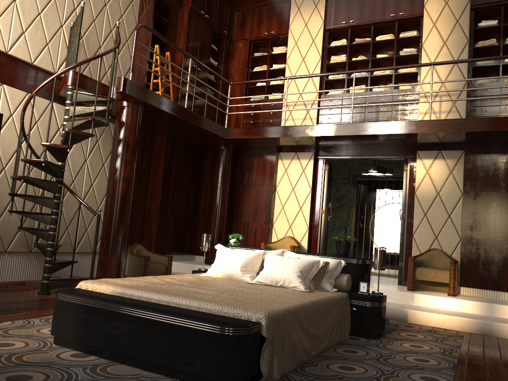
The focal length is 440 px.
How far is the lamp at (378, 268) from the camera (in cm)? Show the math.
Edges: (380, 247), (377, 294)
Physical size ≈ 41.5 cm
Size in pixels = √((380 − 377)² + (294 − 247)²) = 47 px
Distance = focal length × physical size ÷ size in pixels = 440 × 41.5 ÷ 47 = 388.5 cm
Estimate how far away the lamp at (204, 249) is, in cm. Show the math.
Edges: (206, 233), (202, 272)
Physical size ≈ 41.1 cm
Size in pixels = √((206 − 202)² + (272 − 233)²) = 39 px
Distance = focal length × physical size ÷ size in pixels = 440 × 41.1 ÷ 39 = 463.7 cm
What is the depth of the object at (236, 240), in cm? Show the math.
Edges: (228, 237), (243, 237)
Physical size ≈ 16.9 cm
Size in pixels = 243 − 228 = 15 px
Distance = focal length × physical size ÷ size in pixels = 440 × 16.9 ÷ 15 = 495.7 cm
